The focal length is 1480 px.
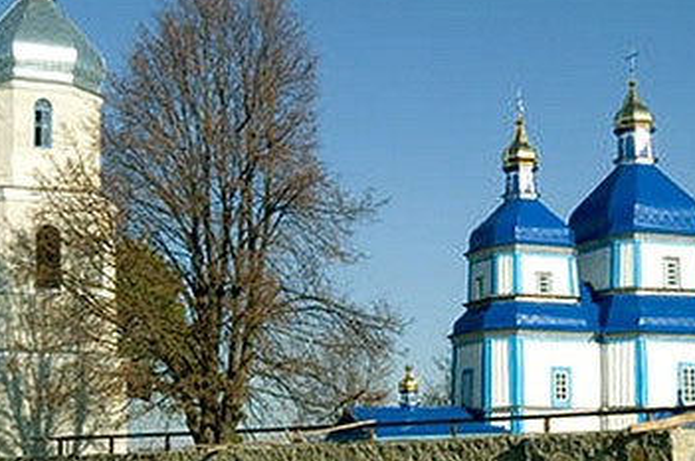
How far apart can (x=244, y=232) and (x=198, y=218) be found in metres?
0.84

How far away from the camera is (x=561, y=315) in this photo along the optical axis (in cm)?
3833

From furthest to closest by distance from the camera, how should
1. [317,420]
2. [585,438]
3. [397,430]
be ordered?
1. [397,430]
2. [317,420]
3. [585,438]

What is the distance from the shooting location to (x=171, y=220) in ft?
87.1

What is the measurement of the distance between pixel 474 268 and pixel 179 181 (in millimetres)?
15156

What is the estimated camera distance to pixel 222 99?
26.9 m

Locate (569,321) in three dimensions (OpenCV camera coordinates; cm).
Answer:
(576, 237, 3826)

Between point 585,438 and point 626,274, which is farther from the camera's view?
point 626,274

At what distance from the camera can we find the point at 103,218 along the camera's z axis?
1049 inches

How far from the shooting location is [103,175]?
26983mm

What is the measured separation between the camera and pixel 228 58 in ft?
88.8

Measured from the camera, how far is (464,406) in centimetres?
3864

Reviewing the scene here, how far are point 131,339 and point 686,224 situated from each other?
1884cm

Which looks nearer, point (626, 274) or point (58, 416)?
point (58, 416)

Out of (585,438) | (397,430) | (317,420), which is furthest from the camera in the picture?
(397,430)

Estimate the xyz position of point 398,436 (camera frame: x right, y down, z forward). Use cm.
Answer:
(116, 462, 3329)

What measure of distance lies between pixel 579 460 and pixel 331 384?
9837 mm

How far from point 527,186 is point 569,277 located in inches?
116

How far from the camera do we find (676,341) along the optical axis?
38.3m

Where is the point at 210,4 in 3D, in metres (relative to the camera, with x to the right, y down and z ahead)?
(-2.49, -4.12, 27.21)

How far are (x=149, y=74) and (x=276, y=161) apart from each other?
111 inches

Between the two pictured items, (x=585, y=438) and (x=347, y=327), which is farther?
(x=347, y=327)

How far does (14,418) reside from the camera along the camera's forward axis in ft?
103
